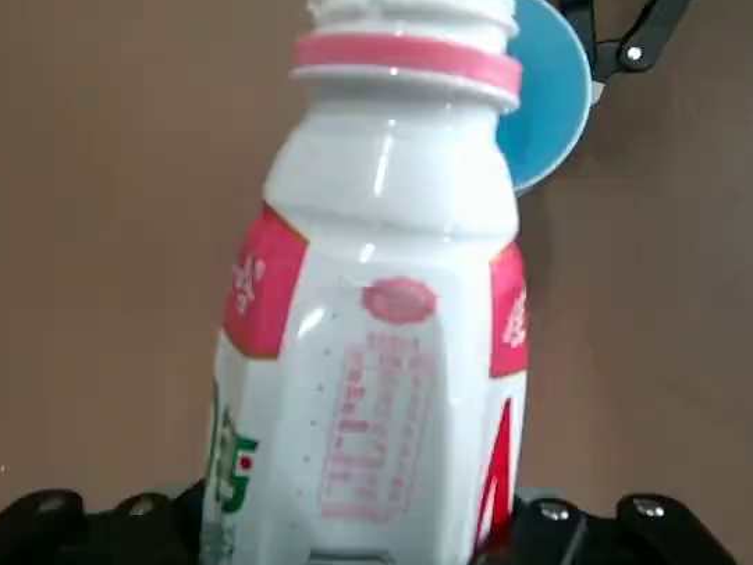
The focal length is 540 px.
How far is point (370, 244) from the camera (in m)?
0.09
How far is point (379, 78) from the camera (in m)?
0.09
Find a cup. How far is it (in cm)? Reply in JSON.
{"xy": [553, 85], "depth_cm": 18.1}
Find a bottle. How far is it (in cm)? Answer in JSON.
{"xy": [389, 349], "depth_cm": 8.5}
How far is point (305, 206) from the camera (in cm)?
8.8
